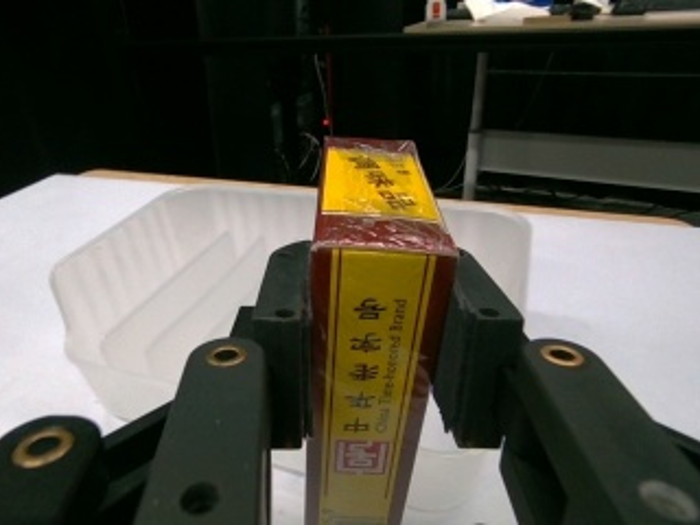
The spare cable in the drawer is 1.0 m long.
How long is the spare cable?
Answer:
The spare cable is 1.0 m long.
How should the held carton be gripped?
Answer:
Gently, without crushing its sides
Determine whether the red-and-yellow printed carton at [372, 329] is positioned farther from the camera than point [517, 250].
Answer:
no
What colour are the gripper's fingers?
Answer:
Black
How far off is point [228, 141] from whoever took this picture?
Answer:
The depth is 59.1 inches.
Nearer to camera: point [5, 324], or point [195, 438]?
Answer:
The nearer one is point [195, 438].
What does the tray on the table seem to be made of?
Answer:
It seems to be made of translucent plastic.
